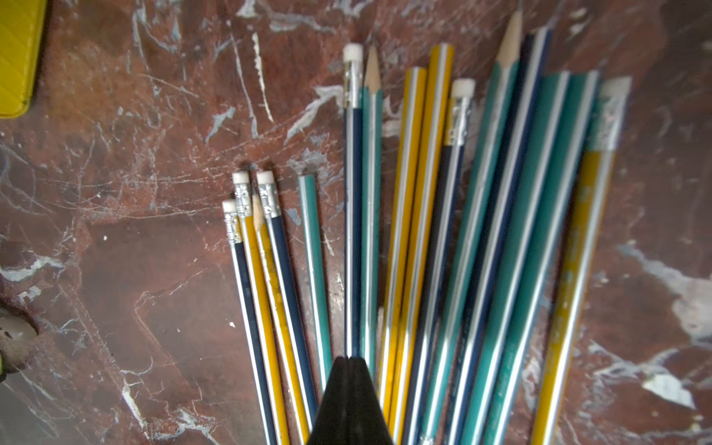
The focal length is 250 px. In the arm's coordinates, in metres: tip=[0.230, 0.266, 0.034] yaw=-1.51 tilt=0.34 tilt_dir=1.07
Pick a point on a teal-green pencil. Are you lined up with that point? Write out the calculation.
Teal-green pencil: pixel (307, 190)
Spot straight below the gripper: (363, 327)
Error right in the image ~ -0.027 m
Error up in the image ~ 0.058 m
Image right, in the arm's axes = (cos(yaw), sin(yaw)) = (cos(-1.51), sin(-1.51)) = (0.061, -0.998)
Image up, in the arm's axes = (-sin(yaw), cos(yaw)) = (0.998, 0.061)
Move = error right * image right + error up * image up = -0.027 * (0.061, -0.998) + 0.058 * (0.998, 0.061) = (0.056, 0.030) m
Target = tip + move = (0.230, 0.266) + (0.056, 0.030) = (0.286, 0.296) m
Distance to move = sqrt(0.056**2 + 0.030**2) = 0.064 m
Lined up (within 0.02 m)? 0.064 >= 0.02, so no
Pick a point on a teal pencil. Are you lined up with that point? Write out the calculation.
Teal pencil: pixel (582, 85)
Spot straight below the gripper: (363, 327)
Error right in the image ~ 0.064 m
Error up in the image ~ 0.091 m
Image right, in the arm's axes = (cos(yaw), sin(yaw)) = (cos(-1.51), sin(-1.51)) = (0.061, -0.998)
Image up, in the arm's axes = (-sin(yaw), cos(yaw)) = (0.998, 0.061)
Move = error right * image right + error up * image up = 0.064 * (0.061, -0.998) + 0.091 * (0.998, 0.061) = (0.095, -0.058) m
Target = tip + move = (0.230, 0.266) + (0.095, -0.058) = (0.325, 0.208) m
Distance to move = sqrt(0.095**2 + (-0.058)**2) = 0.111 m
Lined up (within 0.02 m)? 0.111 >= 0.02, so no
